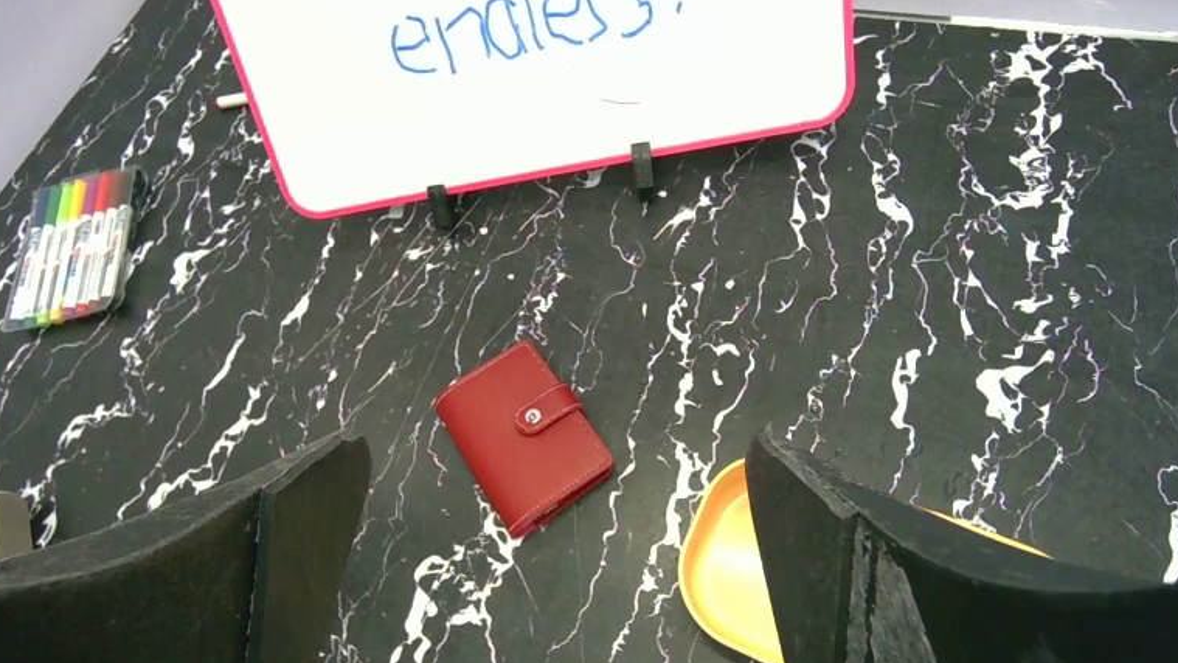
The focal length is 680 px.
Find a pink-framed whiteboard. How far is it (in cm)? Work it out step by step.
Location: (464, 87)
Opposite edges: (250, 102), (848, 102)
Size in the image = 848 − 250 = 598 px
Actual size ≈ 42.0 cm
Distance = focal length × actual size ÷ size in the image = 680 × 42.0 ÷ 598 = 47.8 cm
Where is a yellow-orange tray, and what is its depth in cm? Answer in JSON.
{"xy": [720, 576], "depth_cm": 37.6}
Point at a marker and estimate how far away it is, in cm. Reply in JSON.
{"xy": [22, 295], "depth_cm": 55.9}
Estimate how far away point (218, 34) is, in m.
0.67
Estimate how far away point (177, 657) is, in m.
0.08
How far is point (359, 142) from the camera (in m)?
0.49
